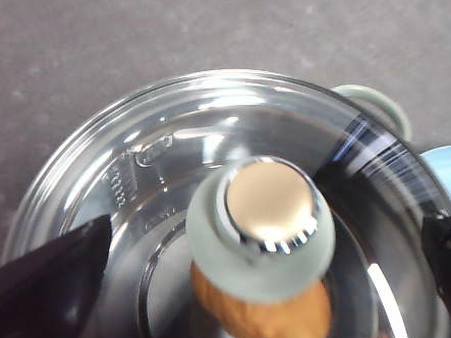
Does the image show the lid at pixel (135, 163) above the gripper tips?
yes
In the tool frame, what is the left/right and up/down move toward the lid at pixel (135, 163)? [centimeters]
8.2 cm to the left; 4.5 cm down
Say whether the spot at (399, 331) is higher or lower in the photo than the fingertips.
lower
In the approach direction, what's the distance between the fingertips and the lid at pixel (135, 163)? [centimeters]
14.6 cm
